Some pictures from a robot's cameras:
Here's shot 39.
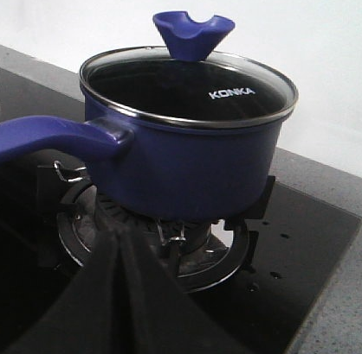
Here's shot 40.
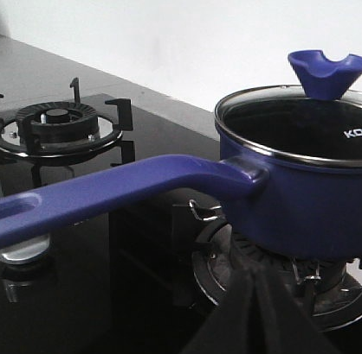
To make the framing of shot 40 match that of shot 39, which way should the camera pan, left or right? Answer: right
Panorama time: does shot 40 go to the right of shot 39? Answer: no
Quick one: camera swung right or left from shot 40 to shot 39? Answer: right
